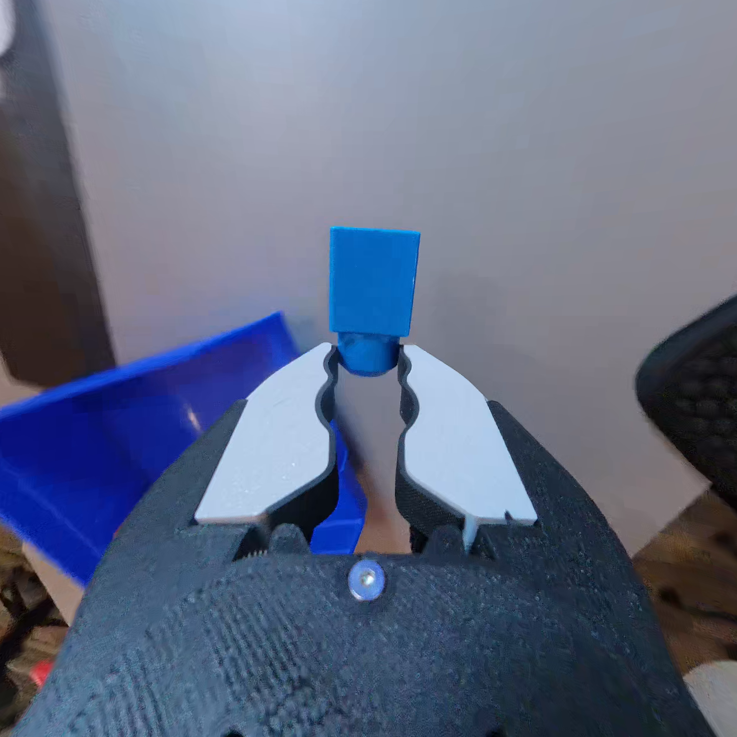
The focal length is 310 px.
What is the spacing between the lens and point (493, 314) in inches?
9.17

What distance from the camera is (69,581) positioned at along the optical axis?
1.608 ft

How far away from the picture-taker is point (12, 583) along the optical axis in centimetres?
231.7

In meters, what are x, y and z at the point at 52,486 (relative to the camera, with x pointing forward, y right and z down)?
(0.303, -0.310, 0.116)

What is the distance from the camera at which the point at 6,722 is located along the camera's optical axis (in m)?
3.808

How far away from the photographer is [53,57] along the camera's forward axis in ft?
0.653

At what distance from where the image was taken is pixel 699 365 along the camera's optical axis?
209 millimetres

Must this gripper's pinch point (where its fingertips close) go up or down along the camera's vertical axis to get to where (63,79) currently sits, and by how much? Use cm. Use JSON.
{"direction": "up", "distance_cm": 18.2}

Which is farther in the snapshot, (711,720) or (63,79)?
(711,720)

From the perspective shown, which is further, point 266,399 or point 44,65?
point 44,65

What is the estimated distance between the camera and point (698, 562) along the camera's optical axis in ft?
4.197

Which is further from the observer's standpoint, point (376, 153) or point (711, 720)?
point (711, 720)

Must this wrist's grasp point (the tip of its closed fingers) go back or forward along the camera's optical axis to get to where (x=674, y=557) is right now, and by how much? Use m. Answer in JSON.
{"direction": "forward", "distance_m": 1.144}

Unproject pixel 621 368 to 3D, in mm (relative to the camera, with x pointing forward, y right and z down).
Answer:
(237, 194, 0)

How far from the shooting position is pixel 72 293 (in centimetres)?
27.7

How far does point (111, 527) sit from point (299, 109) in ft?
1.442

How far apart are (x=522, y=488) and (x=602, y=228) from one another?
208 millimetres

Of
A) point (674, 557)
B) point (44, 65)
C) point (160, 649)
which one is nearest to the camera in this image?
point (160, 649)

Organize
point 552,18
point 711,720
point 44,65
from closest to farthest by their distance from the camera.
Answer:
point 552,18 < point 44,65 < point 711,720

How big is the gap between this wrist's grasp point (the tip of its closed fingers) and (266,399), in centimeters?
6.2

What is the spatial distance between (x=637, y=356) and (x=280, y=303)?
0.277m

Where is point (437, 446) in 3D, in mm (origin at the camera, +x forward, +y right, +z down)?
(79, 18, 20)

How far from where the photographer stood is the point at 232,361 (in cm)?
28.4

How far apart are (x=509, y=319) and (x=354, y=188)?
0.145m

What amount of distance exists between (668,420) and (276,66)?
360 mm

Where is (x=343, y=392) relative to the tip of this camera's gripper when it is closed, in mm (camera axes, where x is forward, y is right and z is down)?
(140, -23, 31)

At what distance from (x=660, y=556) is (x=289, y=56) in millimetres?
1955
